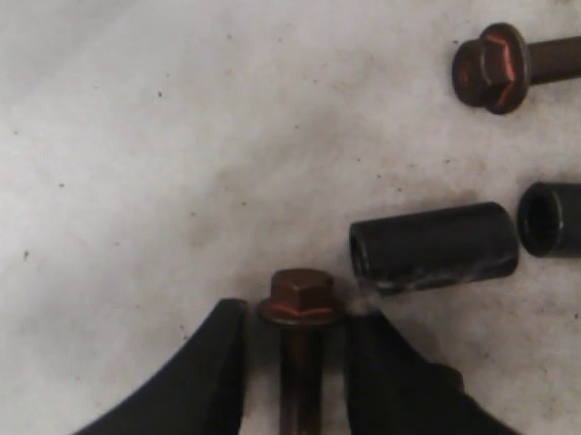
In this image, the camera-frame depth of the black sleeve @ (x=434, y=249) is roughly 111 mm.
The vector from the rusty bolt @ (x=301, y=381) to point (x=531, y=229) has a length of 64 mm.
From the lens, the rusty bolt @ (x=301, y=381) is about 115 mm away.
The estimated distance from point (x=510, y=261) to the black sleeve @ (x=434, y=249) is 17 mm.
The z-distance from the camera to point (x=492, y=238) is 111 mm.
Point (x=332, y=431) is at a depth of 127 mm.
